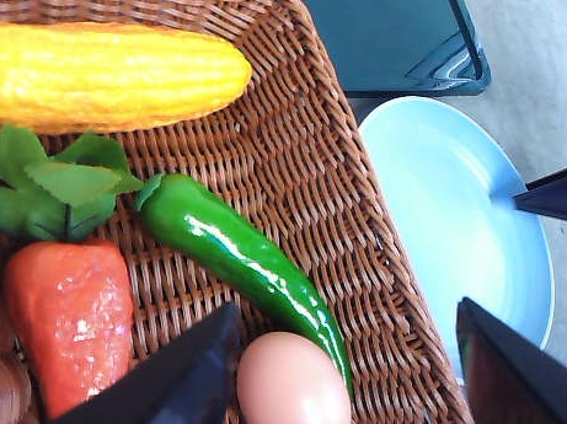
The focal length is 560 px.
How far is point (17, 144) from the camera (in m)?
0.186
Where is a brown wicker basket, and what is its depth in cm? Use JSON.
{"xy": [283, 155], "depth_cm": 30.7}
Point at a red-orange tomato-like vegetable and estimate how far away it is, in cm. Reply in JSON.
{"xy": [67, 290], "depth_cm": 19.7}
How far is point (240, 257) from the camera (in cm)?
25.6
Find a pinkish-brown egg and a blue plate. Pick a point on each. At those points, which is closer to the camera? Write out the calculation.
Pinkish-brown egg: at (294, 402), depth: about 23.5 cm
Blue plate: at (450, 183), depth: about 43.8 cm
Depths: 23.5 < 43.8
Closer to the camera: pinkish-brown egg
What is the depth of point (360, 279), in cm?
28.9
